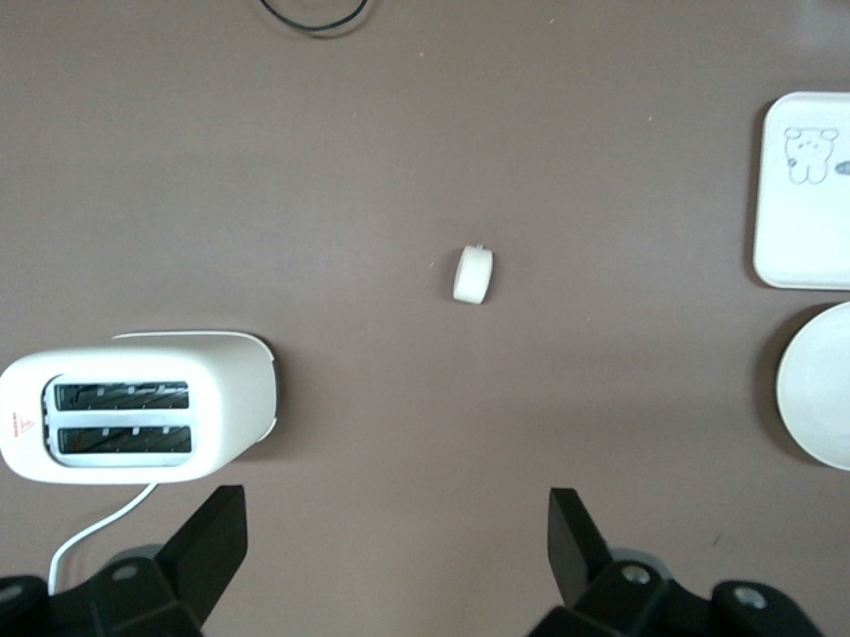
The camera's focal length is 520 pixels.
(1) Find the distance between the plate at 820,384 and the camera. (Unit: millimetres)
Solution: About 603 mm from the camera.
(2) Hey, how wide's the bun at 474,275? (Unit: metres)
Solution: Around 0.042 m across.
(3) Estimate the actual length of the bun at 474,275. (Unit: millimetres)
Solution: About 66 mm.
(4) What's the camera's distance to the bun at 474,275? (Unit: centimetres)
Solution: 57.4 cm or so.
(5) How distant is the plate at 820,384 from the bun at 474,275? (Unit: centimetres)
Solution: I'd say 43.1 cm.
